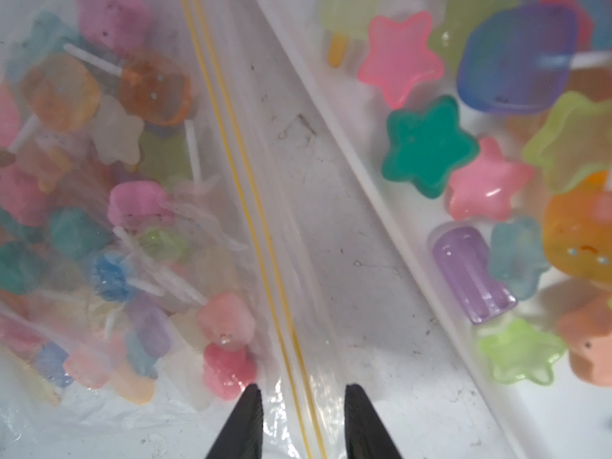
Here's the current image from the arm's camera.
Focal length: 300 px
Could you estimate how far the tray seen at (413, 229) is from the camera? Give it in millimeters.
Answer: 92
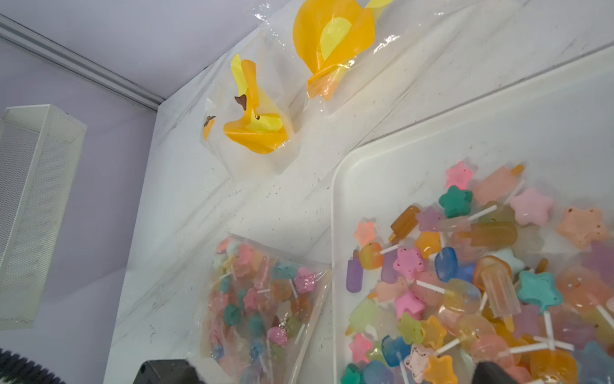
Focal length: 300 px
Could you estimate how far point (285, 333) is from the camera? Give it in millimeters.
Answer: 300
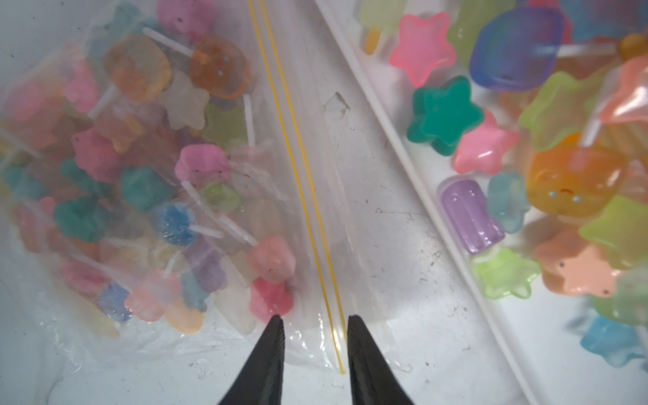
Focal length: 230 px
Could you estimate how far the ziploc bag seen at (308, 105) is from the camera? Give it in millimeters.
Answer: 98
